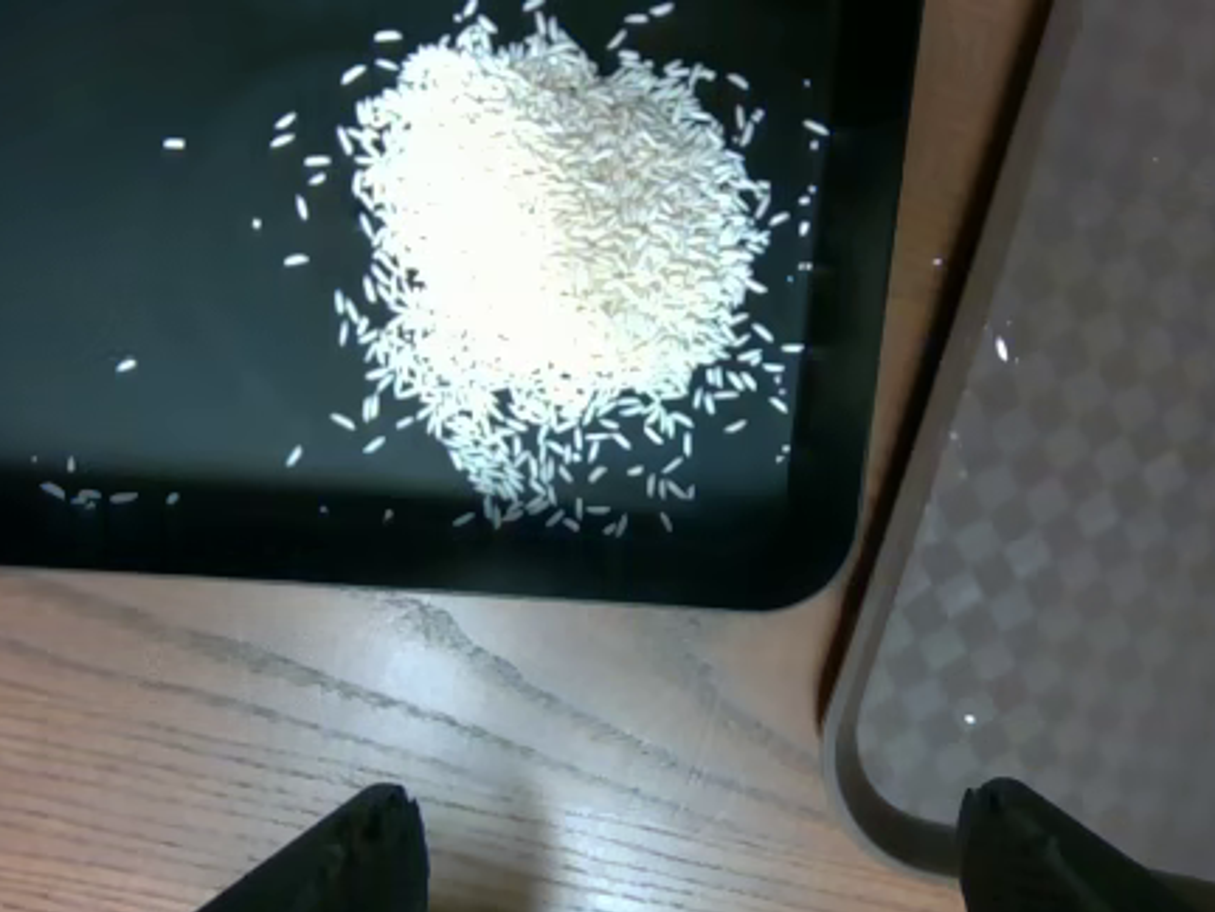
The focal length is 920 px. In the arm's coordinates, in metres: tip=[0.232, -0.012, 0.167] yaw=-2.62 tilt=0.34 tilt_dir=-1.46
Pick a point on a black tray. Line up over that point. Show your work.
Black tray: pixel (37, 249)
Spot straight below the gripper: (596, 537)
Offset right in the picture ≈ -0.146 m
Offset up in the picture ≈ 0.079 m
Picture right, in the arm's axes = (cos(yaw), sin(yaw)) = (cos(-2.62), sin(-2.62)) = (-0.867, -0.498)
Picture up, in the arm's axes = (-sin(yaw), cos(yaw)) = (0.498, -0.867)
Move = offset right · picture right + offset up · picture up = -0.146 · (-0.867, -0.498) + 0.079 · (0.498, -0.867) = (0.166, 0.004) m
New position = tip + move = (0.232, -0.012) + (0.166, 0.004) = (0.398, -0.008) m
Distance to move = √(0.166² + 0.004²) = 0.166 m
Lined up before the move (within 0.02 m)? 0.166 ≥ 0.02, so no
